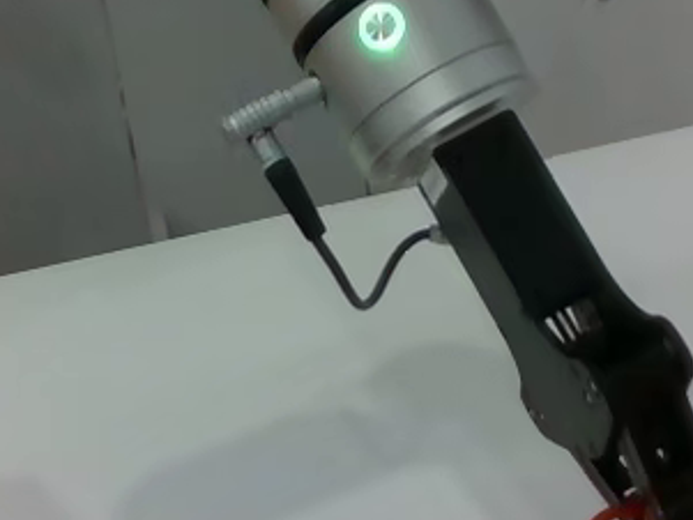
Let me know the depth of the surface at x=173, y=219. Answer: Around 213.9 cm.
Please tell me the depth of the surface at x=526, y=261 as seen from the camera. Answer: Around 38.3 cm.
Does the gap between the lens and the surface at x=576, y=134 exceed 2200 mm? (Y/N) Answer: N.
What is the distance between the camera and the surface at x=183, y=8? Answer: Around 197.5 cm.
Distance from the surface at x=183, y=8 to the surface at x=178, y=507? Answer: Around 150.0 cm.
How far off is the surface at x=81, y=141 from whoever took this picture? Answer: Around 205.1 cm.
